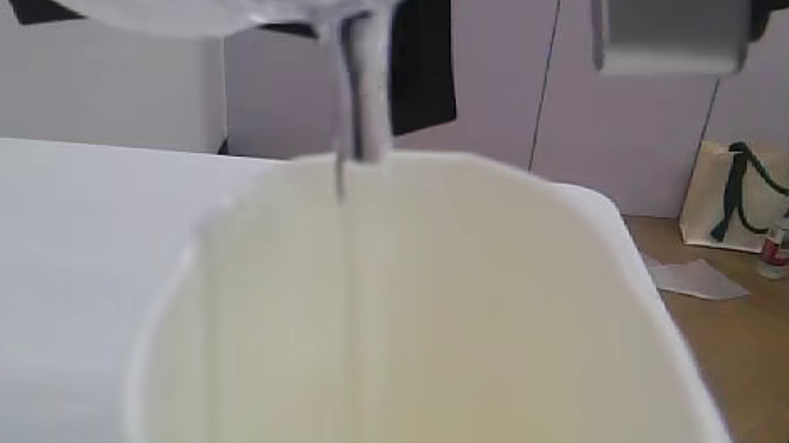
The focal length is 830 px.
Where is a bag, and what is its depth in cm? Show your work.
Location: (739, 192)
Edge pixels: (756, 251), (770, 151)
Apparent size = √((770 − 756)² + (251 − 151)²) = 101 px
Physical size ≈ 24.4 cm
Depth = focal length × physical size / apparent size = 830 × 24.4 / 101 = 200.5 cm
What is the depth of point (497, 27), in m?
1.837
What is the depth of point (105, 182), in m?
0.448
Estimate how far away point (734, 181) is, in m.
2.011
